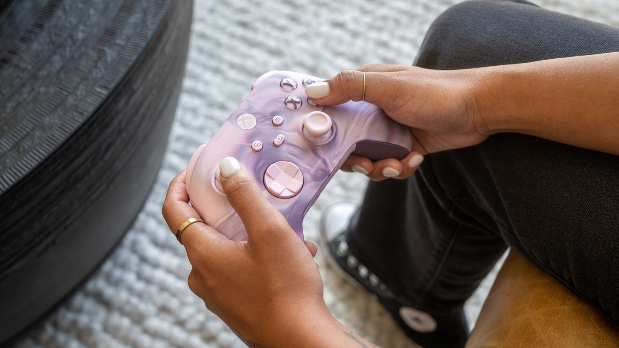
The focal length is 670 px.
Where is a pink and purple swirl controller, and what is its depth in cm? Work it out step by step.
Location: (288, 148)
Edge pixels: (188, 185), (383, 113)
Apparent span = √((383 − 188)² + (185 − 113)²) = 208 px
True span ≈ 14.0 cm
Depth = focal length × true span ÷ apparent span = 670 × 14.0 ÷ 208 = 45.1 cm
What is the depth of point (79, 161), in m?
0.489
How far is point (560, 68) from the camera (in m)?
0.440
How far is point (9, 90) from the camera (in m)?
0.477
